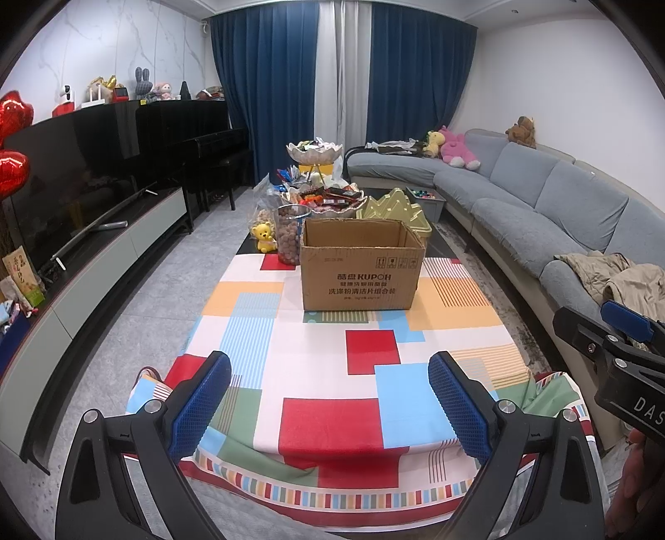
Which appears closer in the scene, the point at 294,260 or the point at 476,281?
the point at 294,260

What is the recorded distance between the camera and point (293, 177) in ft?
3.683

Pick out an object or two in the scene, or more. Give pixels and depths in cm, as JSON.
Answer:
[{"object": "yellow bear toy", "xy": [264, 237], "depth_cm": 70.5}, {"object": "open-topped cardboard box", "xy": [362, 270], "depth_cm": 47.0}, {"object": "worktop", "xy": [333, 366], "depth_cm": 42.6}, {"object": "snacks", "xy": [328, 197], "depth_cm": 75.0}]

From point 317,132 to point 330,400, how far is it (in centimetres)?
271.3

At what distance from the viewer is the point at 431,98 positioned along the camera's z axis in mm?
2150

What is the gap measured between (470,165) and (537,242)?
5.053 ft

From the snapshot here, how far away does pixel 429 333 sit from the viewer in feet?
1.586

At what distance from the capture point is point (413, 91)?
2.126 meters

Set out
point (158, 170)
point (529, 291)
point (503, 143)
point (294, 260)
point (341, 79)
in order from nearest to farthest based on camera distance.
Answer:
point (294, 260), point (529, 291), point (158, 170), point (503, 143), point (341, 79)

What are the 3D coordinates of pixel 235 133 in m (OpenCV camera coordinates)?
(-0.928, -1.466, 2.090)

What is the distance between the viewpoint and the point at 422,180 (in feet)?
6.424

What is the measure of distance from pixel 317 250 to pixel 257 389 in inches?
10.10

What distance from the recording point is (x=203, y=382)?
3.35 inches

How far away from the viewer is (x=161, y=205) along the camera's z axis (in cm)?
132.1

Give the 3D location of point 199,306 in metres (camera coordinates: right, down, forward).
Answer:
(-0.633, 0.119, 1.129)

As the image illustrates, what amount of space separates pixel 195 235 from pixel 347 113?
2012mm

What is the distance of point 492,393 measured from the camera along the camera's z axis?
0.357m
